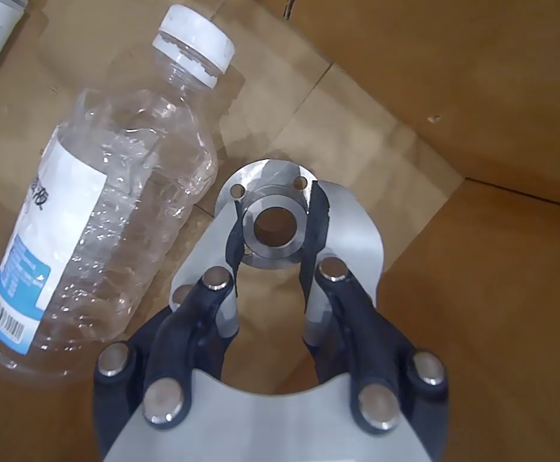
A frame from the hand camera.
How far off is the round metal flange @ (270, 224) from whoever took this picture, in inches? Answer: The camera is 5.3 in from the round metal flange @ (270, 224).
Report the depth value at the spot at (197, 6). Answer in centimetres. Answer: Estimated at 12.2 cm.
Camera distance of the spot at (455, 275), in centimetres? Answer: The camera is 14.2 cm from the spot at (455, 275).
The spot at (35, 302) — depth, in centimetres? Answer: Around 11.6 cm.
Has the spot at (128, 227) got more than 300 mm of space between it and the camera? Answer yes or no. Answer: No.
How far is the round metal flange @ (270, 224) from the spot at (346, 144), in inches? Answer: Just about 2.5 in.
